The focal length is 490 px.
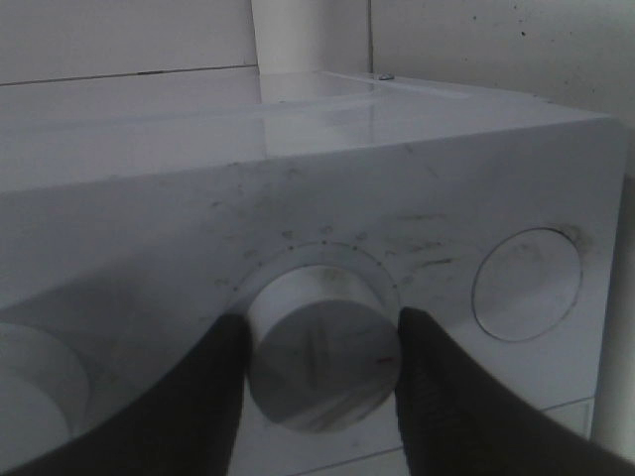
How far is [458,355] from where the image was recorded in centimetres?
9.4

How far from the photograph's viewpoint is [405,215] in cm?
12.8

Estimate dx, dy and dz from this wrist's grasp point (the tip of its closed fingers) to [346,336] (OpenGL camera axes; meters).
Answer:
(0.006, 0.005, 0.011)

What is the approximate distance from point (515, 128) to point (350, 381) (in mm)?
77

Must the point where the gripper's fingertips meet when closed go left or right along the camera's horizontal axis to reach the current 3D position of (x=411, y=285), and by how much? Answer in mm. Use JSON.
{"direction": "right", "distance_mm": 25}

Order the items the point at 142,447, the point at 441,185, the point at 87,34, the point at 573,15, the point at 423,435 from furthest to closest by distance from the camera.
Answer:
the point at 87,34 > the point at 573,15 > the point at 441,185 > the point at 423,435 > the point at 142,447

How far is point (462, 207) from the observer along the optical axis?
13.2 cm

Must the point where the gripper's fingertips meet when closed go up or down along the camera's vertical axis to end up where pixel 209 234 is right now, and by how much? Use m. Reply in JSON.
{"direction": "up", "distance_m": 0.027}

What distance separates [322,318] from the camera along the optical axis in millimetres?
108

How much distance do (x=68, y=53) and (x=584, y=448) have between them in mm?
791

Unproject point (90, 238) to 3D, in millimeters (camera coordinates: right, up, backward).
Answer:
(-51, -5, -112)

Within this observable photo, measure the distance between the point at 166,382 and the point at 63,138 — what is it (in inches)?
4.36

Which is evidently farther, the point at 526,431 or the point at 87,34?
the point at 87,34

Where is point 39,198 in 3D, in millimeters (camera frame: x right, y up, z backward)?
(-60, 4, -108)

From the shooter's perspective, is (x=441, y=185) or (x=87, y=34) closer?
(x=441, y=185)

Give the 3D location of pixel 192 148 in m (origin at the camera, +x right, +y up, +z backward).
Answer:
(-0.034, 0.019, -0.134)

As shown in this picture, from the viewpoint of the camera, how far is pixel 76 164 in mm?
125

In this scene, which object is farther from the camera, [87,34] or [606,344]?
[87,34]

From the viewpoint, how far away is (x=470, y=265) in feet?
0.450

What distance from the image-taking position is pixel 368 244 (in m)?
0.128

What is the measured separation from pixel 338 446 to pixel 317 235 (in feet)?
0.217

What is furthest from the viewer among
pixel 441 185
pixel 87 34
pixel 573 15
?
pixel 87 34

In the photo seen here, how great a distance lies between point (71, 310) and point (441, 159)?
0.096 m

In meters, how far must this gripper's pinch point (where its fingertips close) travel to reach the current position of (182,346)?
0.034

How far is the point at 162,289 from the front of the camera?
0.390 feet

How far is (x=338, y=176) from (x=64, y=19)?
72.3 cm

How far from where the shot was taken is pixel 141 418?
7.3cm
